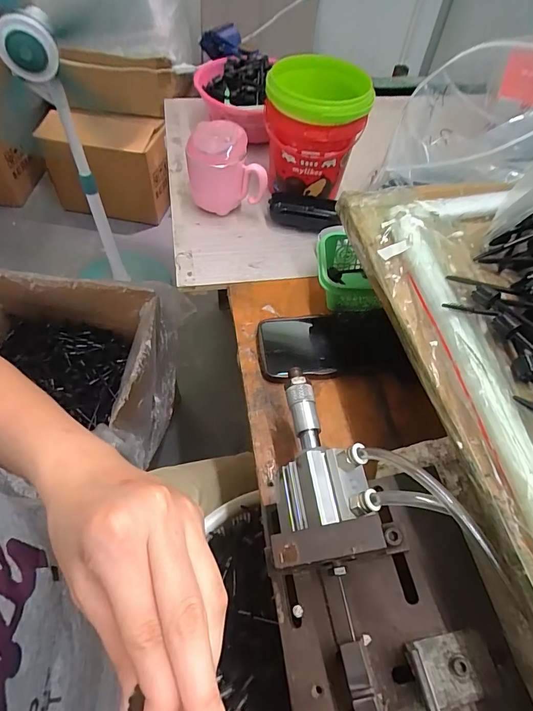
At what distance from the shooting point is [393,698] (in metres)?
0.256

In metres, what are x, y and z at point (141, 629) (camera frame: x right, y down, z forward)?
(-0.049, 0.108, 0.156)

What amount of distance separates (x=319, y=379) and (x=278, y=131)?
331mm

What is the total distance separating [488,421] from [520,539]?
0.219ft

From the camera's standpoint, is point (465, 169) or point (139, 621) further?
point (465, 169)

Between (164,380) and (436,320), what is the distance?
619 millimetres

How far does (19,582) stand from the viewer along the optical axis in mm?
211

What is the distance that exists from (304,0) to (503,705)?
1444mm

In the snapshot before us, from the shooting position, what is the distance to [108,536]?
0.534ft

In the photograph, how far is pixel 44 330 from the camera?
3.130 ft

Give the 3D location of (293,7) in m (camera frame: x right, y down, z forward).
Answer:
(0.072, -0.932, 1.063)

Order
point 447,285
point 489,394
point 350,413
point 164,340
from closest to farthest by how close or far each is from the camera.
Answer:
point 489,394 < point 447,285 < point 350,413 < point 164,340

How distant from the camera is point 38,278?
32.62 inches

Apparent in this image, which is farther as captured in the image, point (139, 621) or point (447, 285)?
point (447, 285)

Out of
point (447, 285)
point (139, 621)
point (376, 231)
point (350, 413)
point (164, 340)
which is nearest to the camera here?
point (139, 621)

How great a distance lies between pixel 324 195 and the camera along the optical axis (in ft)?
1.899

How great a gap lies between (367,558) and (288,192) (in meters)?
0.474

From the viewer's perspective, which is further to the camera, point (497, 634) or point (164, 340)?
point (164, 340)

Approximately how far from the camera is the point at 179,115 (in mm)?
685

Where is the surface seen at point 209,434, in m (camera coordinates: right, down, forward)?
(-0.150, 0.208, 1.043)

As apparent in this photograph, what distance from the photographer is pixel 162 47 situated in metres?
1.251

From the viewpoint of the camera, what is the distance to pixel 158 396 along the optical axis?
81.4 cm

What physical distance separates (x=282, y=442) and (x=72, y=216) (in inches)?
63.25
